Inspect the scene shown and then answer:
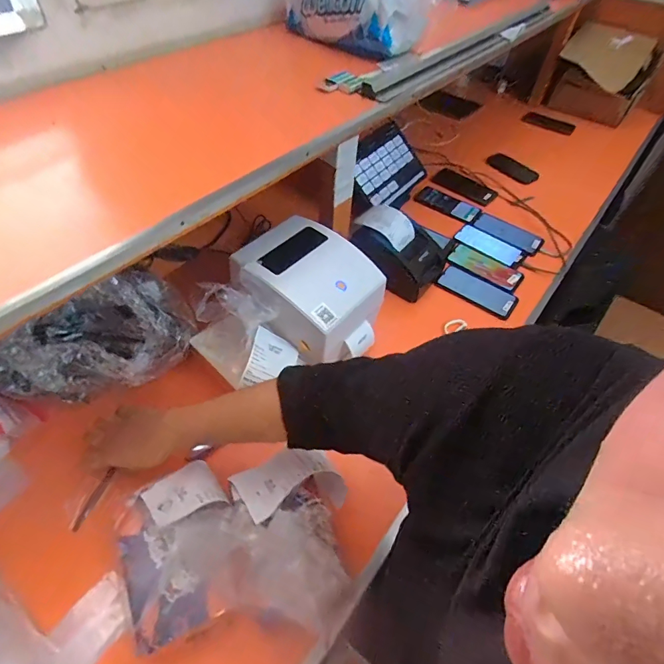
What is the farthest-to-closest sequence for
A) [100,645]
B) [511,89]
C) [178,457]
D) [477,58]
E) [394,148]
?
[511,89], [394,148], [477,58], [178,457], [100,645]

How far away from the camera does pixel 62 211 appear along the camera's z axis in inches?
27.58

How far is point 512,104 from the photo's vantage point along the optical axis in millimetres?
1497

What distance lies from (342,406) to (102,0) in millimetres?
772

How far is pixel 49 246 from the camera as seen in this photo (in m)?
0.715

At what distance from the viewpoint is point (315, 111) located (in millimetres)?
933

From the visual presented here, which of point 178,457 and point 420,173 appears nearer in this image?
point 178,457

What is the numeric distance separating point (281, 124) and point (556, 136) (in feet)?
3.816

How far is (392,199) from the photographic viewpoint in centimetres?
106.7

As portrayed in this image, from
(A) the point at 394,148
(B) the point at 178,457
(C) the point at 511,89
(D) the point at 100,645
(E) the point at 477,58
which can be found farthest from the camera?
(C) the point at 511,89

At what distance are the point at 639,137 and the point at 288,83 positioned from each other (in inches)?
63.65

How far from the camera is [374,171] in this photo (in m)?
0.991

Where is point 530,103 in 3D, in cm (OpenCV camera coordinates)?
(69.2, -79.9, 143.3)

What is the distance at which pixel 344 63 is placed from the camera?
871 millimetres

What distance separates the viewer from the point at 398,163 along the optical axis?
3.504ft

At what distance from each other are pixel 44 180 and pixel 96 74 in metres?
0.236

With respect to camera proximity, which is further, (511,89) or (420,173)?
(511,89)

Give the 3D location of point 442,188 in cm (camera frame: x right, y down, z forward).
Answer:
(31.1, -40.3, 115.4)

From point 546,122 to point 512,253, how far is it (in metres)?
0.816

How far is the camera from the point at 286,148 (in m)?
0.985

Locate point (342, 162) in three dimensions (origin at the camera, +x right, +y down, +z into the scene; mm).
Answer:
(19, -290, 701)

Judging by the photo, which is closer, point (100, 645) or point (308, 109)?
point (100, 645)

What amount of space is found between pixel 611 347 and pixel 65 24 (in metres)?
0.889
